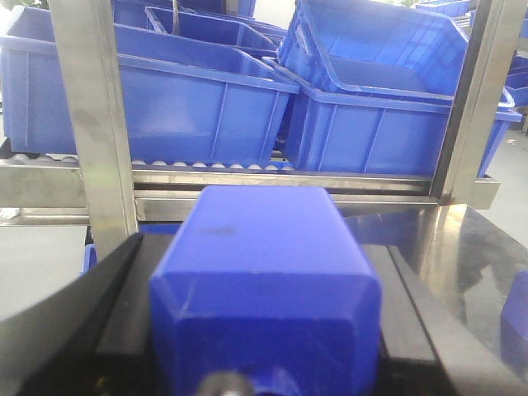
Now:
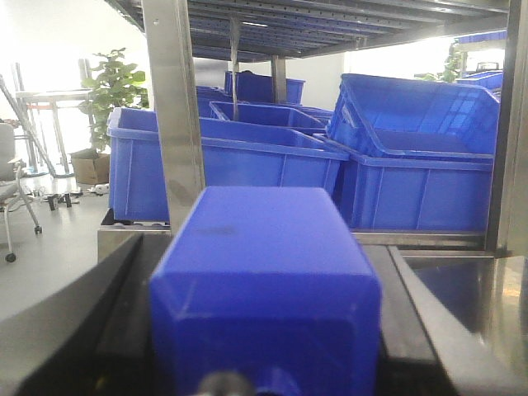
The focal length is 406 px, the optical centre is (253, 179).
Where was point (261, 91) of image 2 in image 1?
[211, 0]
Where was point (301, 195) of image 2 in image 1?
moved
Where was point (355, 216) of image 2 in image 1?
[301, 157]
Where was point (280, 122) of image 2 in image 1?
[227, 39]
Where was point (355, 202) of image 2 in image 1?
[302, 141]
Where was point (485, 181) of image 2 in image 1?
[439, 124]
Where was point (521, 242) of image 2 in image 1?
[467, 189]
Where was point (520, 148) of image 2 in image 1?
[482, 91]
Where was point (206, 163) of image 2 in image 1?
[129, 88]
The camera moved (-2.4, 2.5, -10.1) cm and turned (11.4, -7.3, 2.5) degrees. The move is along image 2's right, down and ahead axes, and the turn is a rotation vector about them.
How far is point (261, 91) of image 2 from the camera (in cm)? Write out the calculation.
In image 1: (211, 0)
Lens distortion: small
Without the rotation = (211, 0) rotated by (-11.4, 7.3, -2.5) degrees = (258, 91)
Parallax in x = 258 − 261 = -3 px, too small to triangulate
Estimated depth ≈ 290.0 cm
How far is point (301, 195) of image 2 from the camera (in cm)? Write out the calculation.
In image 1: it moved, so can't triangulate
Estimated depth ≈ 10.4 cm
